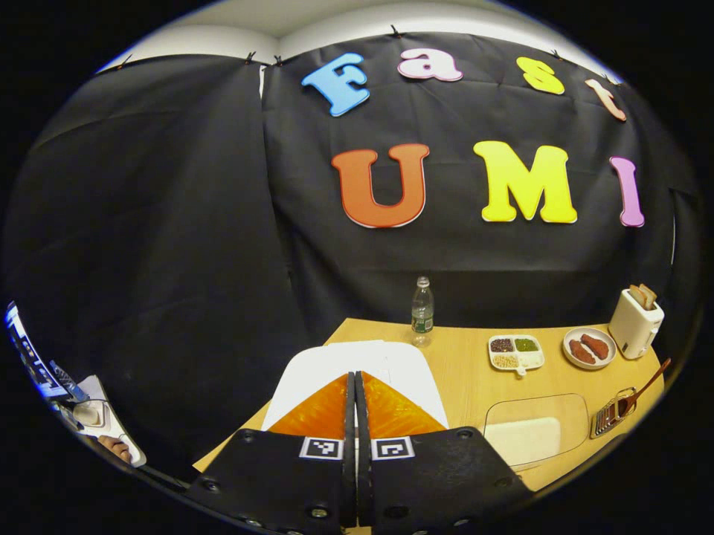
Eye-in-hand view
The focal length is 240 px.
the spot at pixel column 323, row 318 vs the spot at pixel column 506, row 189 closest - The spot at pixel column 506, row 189.
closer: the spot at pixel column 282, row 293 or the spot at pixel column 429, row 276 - The spot at pixel column 429, row 276.
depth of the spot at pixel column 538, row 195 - 0.511 m.
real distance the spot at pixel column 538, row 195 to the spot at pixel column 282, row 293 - 0.943 m.
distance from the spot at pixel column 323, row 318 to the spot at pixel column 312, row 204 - 0.460 m.
